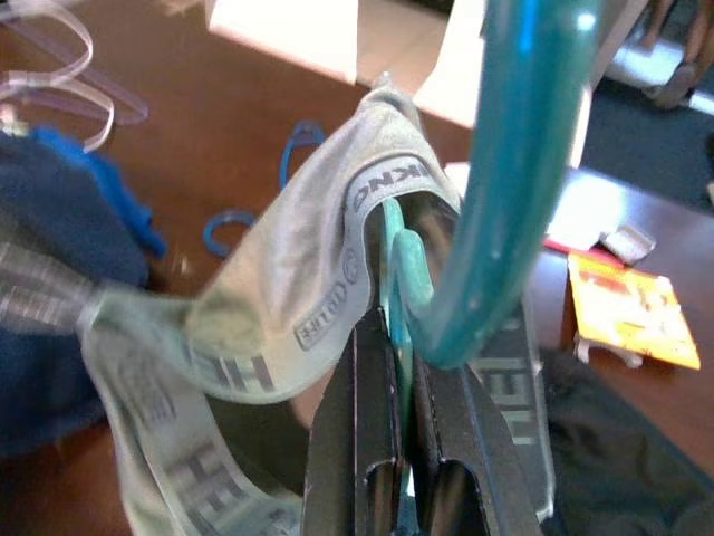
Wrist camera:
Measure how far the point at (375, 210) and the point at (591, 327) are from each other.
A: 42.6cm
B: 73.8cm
A
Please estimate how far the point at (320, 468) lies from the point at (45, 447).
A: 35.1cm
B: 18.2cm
A
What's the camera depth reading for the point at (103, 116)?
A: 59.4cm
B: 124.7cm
A
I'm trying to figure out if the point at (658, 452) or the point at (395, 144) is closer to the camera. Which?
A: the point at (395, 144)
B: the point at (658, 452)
A
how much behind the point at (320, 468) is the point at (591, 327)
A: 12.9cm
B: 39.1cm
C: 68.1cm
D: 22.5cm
B
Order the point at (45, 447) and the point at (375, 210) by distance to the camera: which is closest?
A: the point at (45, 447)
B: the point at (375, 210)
B
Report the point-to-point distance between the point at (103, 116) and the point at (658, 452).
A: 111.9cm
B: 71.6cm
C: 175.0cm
B
